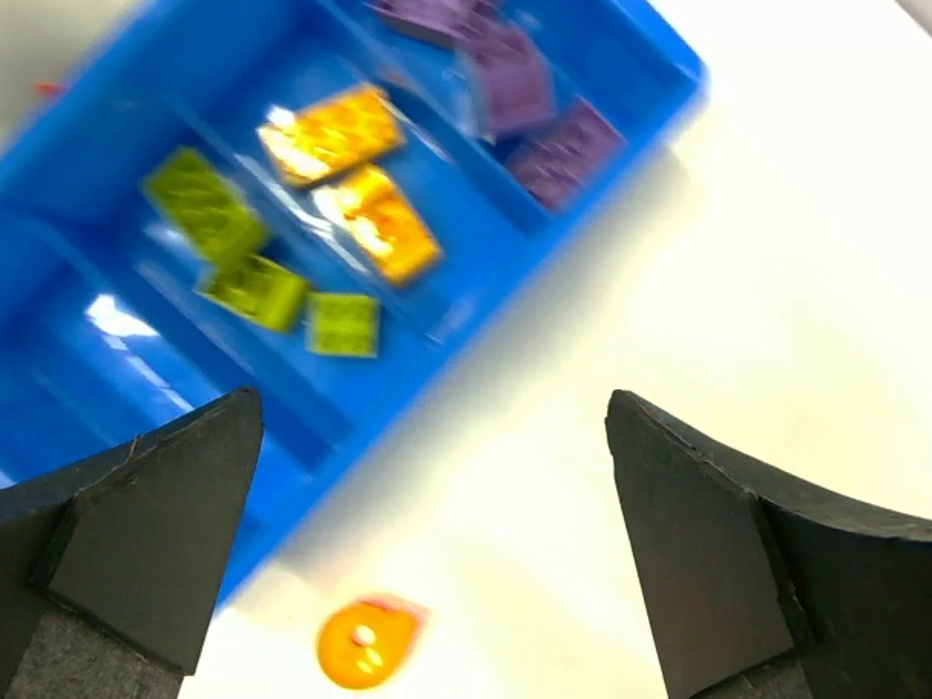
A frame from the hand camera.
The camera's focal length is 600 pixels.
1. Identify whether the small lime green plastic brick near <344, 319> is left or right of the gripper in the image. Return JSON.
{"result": "left"}
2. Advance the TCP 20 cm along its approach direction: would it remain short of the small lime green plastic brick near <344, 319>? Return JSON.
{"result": false}
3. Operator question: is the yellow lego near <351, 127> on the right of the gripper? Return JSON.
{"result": false}
